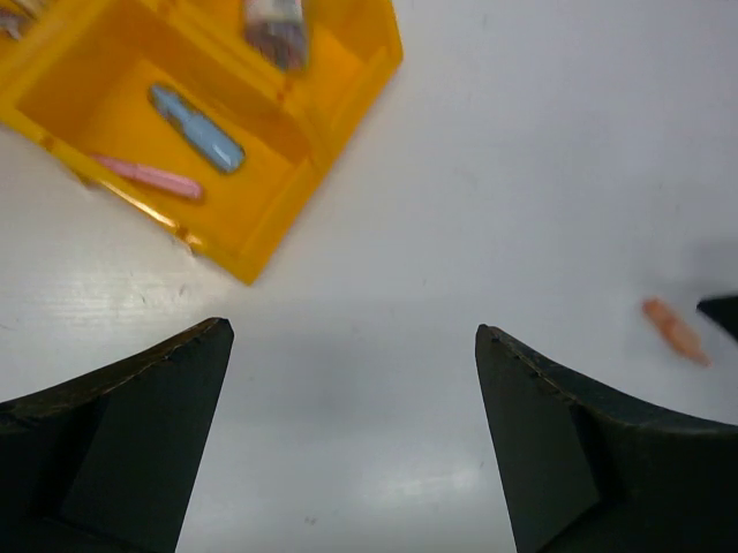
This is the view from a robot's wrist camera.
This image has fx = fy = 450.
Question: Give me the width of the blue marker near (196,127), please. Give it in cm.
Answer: About 2.1 centimetres, judging by the image.

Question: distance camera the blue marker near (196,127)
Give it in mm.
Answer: Around 342 millimetres.

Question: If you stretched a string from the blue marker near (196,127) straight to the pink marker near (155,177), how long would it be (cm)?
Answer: It comes to 5.1 centimetres.

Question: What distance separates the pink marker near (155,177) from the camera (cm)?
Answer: The camera is 32.5 centimetres from the pink marker near (155,177).

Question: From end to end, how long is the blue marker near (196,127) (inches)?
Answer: It comes to about 3.4 inches.

